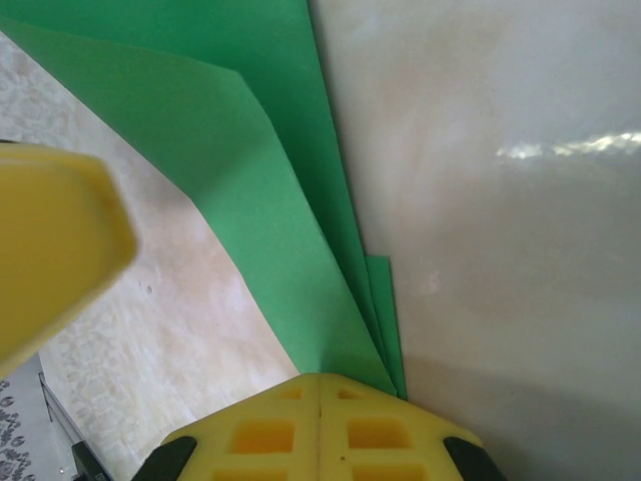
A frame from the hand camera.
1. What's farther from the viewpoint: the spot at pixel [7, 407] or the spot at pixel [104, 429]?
I'd go with the spot at pixel [7, 407].
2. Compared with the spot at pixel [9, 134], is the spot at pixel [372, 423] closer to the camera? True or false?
true
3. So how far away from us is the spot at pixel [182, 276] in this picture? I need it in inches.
That's 5.5 in.
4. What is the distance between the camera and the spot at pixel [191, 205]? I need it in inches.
About 4.9 in.
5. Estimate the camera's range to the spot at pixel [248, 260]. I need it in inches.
Around 4.0 in.
